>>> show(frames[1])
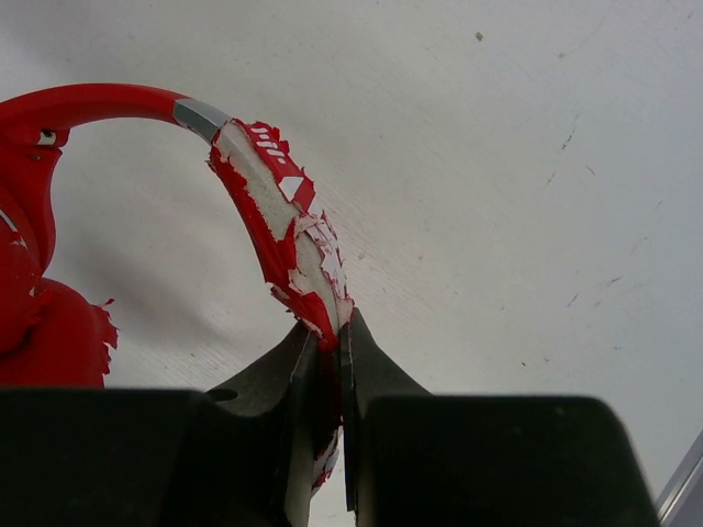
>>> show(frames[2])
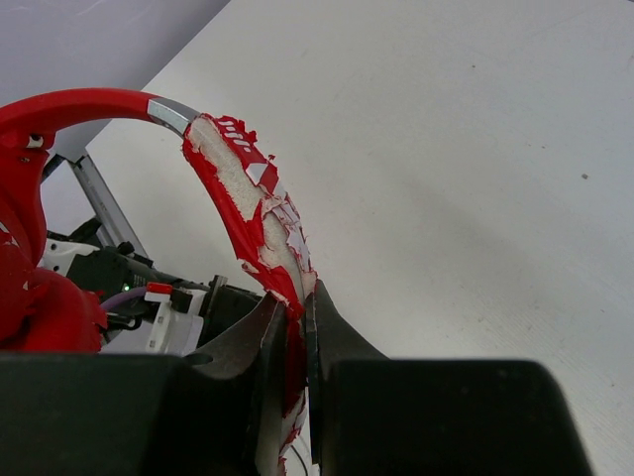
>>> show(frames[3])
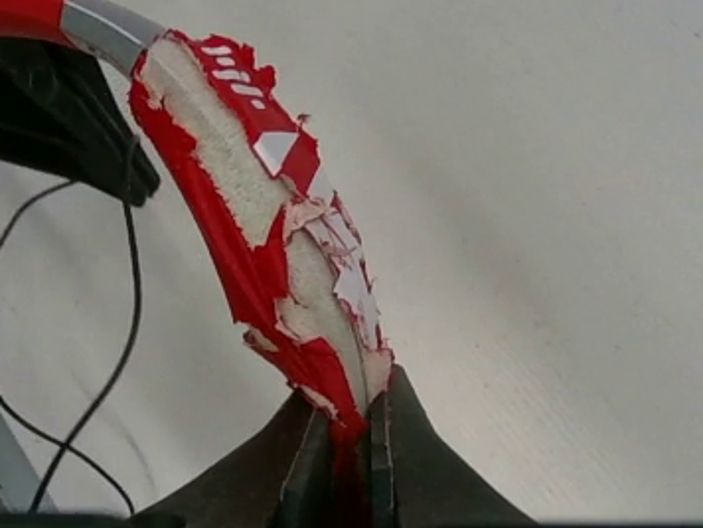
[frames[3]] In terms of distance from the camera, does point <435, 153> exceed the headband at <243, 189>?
Yes
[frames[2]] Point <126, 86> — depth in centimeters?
78.8 centimetres
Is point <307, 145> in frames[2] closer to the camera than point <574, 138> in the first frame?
No
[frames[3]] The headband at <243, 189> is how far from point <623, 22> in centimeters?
45.6 centimetres
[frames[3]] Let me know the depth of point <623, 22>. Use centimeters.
50.0 centimetres
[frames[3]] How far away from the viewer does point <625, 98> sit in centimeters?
48.6 centimetres
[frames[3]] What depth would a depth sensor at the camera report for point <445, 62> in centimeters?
50.0 centimetres
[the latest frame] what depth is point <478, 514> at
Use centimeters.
7.6 centimetres
